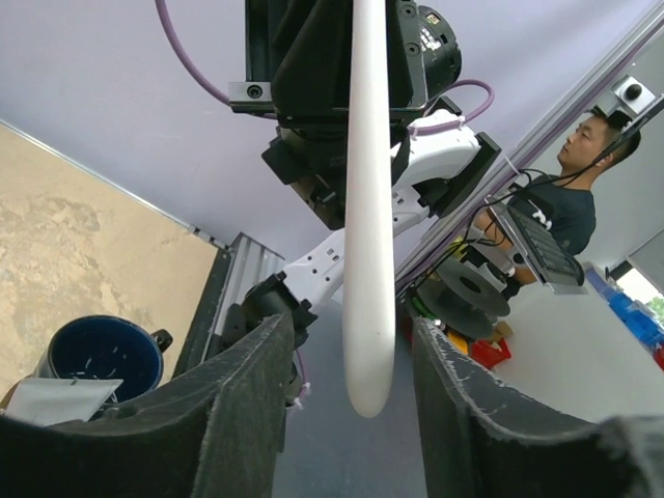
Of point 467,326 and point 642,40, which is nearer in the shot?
point 642,40

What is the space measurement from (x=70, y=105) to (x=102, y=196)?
6.15 inches

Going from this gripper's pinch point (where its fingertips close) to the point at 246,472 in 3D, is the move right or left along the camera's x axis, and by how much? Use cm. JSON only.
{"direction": "left", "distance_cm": 2.4}

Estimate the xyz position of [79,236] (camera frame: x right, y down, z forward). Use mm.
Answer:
(-331, -17, 620)

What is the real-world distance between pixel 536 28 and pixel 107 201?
2.312 ft

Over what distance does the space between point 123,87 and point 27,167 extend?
0.587ft

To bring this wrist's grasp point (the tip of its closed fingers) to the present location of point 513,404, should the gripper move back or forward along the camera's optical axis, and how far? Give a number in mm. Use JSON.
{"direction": "back", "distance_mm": 74}

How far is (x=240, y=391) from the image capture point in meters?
0.089

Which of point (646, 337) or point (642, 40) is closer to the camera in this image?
point (642, 40)

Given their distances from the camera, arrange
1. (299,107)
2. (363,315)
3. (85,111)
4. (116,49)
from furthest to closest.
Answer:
(85,111), (116,49), (299,107), (363,315)

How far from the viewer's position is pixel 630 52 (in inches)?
25.31

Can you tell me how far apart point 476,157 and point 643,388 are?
2.392 m

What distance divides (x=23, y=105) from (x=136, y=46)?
0.206 meters

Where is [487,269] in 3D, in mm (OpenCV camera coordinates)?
(423, 55, 1185)

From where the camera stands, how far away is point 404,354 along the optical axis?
908 mm

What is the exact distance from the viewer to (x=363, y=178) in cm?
12.1

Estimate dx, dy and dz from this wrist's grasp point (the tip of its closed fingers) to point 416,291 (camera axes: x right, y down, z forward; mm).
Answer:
(170, 62, 771)

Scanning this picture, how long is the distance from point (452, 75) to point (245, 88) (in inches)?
6.50

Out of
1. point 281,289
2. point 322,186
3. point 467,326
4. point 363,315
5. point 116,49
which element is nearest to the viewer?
point 363,315

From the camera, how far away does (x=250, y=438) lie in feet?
0.313

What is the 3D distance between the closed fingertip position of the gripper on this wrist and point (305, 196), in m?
0.201

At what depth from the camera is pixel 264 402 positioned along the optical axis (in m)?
0.107

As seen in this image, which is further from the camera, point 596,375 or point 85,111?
point 596,375

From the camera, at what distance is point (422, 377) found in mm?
108

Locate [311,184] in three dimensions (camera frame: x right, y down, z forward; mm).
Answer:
(-14, -47, 326)

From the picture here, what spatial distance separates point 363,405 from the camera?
134 mm

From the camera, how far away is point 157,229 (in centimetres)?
73.1
